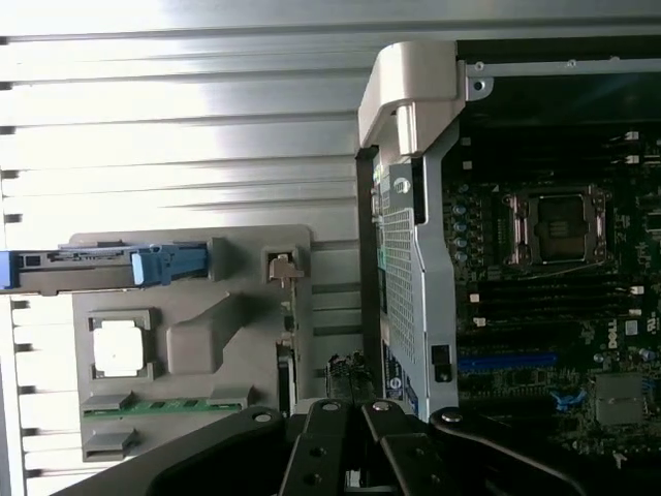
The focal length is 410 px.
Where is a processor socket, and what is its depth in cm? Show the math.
Pixel: (559, 222)
Edges: (514, 228), (604, 224)
Size in pixels = √((604 - 514)² + (228 - 224)²) = 90 px
Actual size ≈ 8.4 cm
Depth = focal length · actual size / size in pixels = 410 · 8.4 / 90 = 38.3 cm
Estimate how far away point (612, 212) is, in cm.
36.5
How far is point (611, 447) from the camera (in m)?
0.37
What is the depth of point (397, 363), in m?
0.37
